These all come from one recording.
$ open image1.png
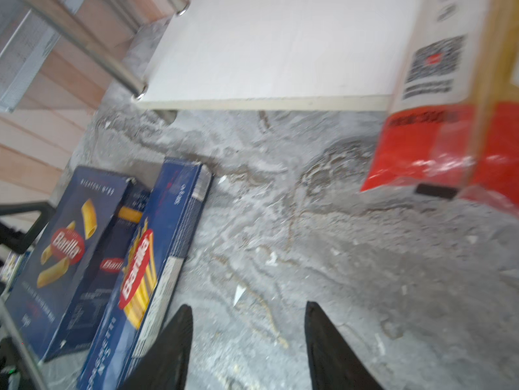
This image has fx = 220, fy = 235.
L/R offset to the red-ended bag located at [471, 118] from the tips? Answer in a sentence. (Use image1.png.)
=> In the left-right direction, the red-ended bag located at [471, 118] is displaced from the claw by 4.2 inches right.
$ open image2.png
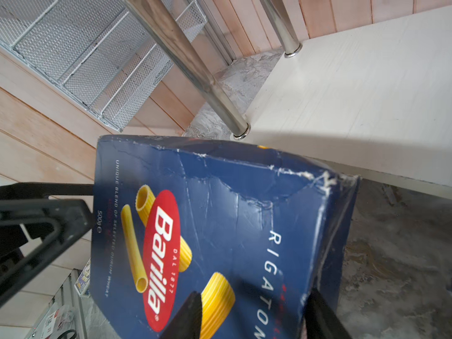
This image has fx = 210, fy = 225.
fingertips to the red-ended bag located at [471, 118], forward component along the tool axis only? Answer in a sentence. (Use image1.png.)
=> The red-ended bag located at [471, 118] lies ahead of the gripper tips, along the gripper axis, by 1.7 inches.
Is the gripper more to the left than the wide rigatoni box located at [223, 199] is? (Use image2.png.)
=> no
